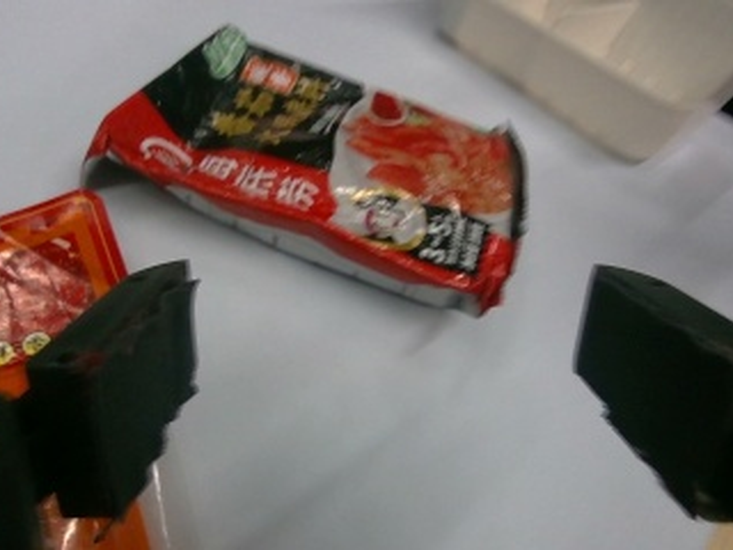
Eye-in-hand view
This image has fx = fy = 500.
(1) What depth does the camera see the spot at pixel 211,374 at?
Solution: about 18.4 cm
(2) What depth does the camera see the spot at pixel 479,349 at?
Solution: about 22.6 cm
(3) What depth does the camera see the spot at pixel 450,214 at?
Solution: about 22.0 cm
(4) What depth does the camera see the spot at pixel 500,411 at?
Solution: about 20.8 cm
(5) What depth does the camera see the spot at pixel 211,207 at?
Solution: about 22.0 cm
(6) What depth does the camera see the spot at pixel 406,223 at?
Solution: about 21.9 cm
